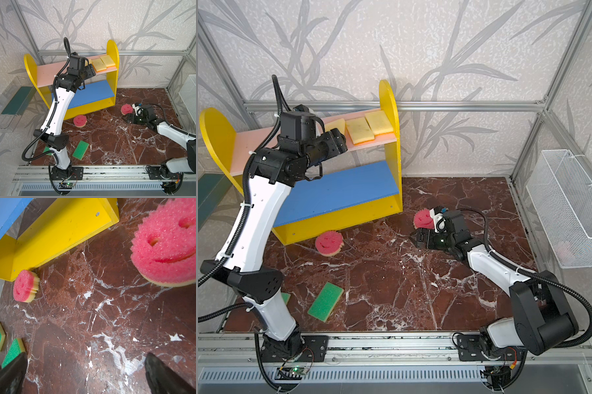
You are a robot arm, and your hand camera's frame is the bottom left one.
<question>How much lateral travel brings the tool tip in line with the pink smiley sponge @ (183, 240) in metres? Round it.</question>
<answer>0.11m right</answer>
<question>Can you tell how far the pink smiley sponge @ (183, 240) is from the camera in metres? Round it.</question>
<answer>0.13m</answer>
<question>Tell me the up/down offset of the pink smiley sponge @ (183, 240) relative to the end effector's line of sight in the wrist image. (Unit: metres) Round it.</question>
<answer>0.08m up</answer>
